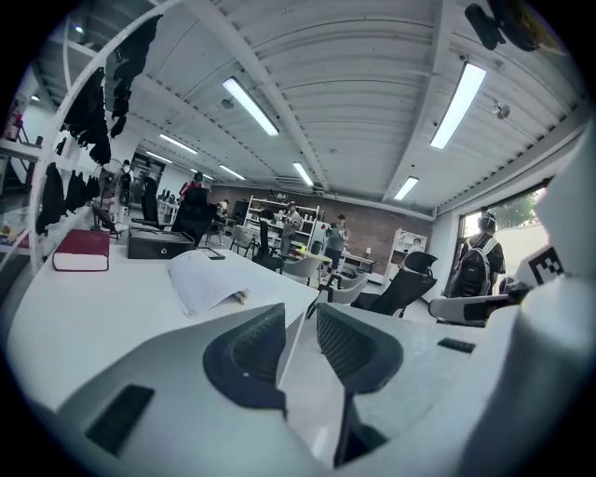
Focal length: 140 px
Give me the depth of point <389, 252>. 400.3 centimeters
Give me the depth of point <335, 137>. 226.6 centimeters
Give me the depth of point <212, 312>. 24.9 centimeters
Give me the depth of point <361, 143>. 221.1 centimeters
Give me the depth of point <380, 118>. 150.8 centimeters
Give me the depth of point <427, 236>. 362.6 centimeters
